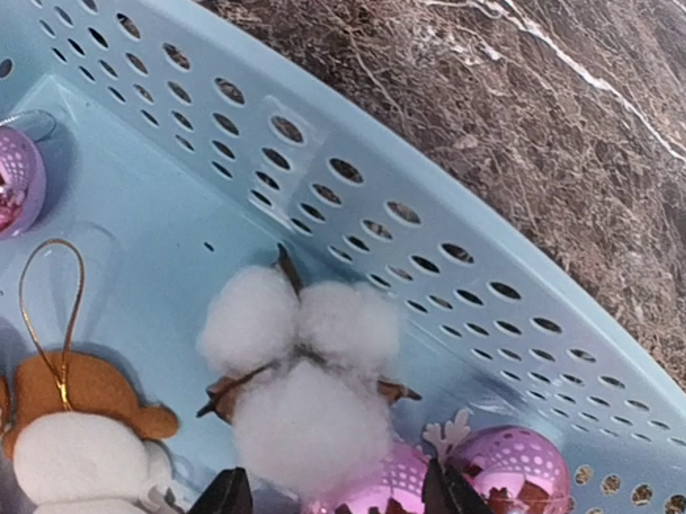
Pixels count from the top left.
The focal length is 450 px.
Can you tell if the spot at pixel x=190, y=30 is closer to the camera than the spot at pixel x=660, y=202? yes
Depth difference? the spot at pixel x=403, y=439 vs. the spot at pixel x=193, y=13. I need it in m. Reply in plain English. About 0.080 metres.
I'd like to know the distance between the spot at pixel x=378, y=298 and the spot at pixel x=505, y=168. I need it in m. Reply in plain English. Best guess: 0.095 metres.
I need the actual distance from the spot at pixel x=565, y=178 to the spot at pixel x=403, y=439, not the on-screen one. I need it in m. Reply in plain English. About 0.139 metres.
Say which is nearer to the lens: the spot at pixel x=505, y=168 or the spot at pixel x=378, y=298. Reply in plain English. Going with the spot at pixel x=378, y=298.
